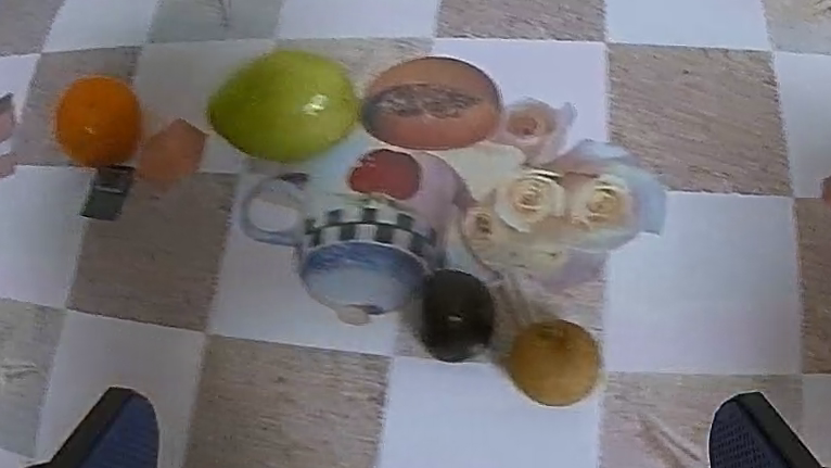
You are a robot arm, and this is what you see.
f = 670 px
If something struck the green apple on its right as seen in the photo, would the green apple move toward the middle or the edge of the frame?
the edge
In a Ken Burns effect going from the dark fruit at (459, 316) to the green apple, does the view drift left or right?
left
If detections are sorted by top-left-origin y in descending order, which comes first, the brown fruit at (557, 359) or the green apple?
the brown fruit
